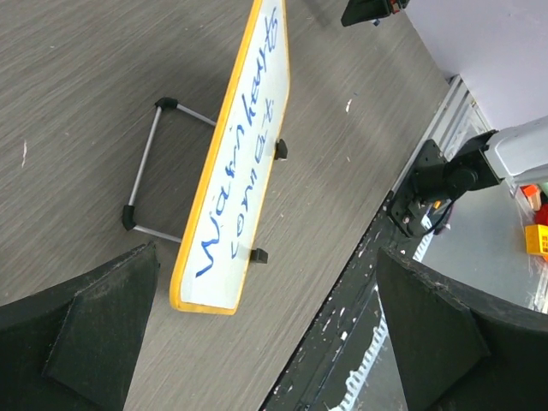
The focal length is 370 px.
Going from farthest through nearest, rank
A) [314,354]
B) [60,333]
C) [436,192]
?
[436,192], [314,354], [60,333]

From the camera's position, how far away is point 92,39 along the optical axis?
0.39m

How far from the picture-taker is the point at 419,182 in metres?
0.63

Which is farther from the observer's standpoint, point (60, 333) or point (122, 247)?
point (122, 247)

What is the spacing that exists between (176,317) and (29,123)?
241 mm

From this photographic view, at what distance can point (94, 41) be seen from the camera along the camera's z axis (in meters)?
0.39

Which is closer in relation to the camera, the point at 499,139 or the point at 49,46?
the point at 49,46

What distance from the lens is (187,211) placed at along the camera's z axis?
42.1 centimetres

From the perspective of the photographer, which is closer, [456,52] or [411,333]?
[411,333]

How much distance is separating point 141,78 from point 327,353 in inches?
16.51

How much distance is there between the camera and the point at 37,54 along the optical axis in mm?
355

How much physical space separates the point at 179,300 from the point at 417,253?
515mm

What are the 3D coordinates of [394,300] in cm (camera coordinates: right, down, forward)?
(4.1, 3.3, 12.6)

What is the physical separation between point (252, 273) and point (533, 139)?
1.335 feet

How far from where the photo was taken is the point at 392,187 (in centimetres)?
62.9

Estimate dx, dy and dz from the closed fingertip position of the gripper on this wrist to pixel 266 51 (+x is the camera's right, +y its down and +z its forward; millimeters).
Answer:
(-3, -154, 176)

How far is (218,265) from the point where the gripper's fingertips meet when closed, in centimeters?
16.5

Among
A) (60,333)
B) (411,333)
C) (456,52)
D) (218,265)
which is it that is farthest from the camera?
(456,52)

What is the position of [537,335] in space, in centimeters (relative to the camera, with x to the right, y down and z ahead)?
(4.2, 2.1, 5.9)

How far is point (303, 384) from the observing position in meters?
0.48

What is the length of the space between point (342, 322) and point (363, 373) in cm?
8.5

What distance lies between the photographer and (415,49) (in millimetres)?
722

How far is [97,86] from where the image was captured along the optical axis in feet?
1.26

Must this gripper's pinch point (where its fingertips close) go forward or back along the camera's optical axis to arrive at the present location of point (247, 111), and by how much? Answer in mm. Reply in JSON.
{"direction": "forward", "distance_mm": 150}

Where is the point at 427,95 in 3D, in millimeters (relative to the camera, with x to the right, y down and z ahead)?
(301, -216, 725)

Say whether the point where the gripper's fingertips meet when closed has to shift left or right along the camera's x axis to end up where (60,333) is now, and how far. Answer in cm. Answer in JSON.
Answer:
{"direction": "left", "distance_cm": 4.3}

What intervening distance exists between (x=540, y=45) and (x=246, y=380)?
75.7 centimetres
